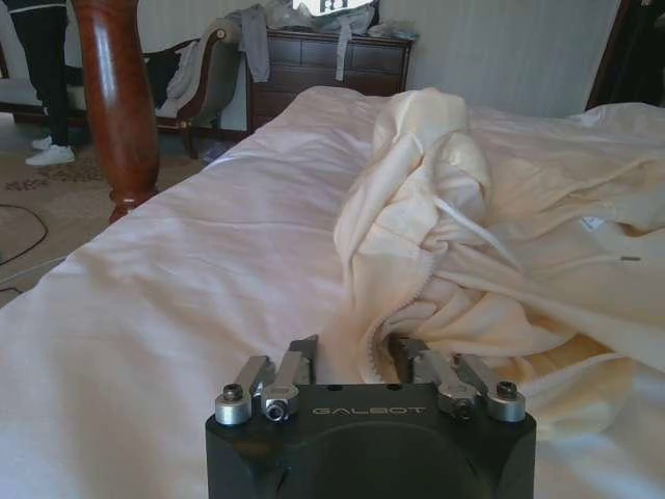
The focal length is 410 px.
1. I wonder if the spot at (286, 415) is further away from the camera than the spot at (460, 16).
No.
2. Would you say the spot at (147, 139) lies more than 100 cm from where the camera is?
No.
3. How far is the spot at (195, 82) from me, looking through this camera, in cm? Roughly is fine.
277 cm.
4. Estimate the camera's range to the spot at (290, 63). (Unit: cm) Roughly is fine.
292 cm.
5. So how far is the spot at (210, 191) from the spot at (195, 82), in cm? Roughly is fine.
271 cm.
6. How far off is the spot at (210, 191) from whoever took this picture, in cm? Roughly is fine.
43 cm.
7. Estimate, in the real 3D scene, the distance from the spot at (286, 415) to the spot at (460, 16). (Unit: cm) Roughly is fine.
373 cm.
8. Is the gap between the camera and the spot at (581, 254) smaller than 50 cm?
Yes.
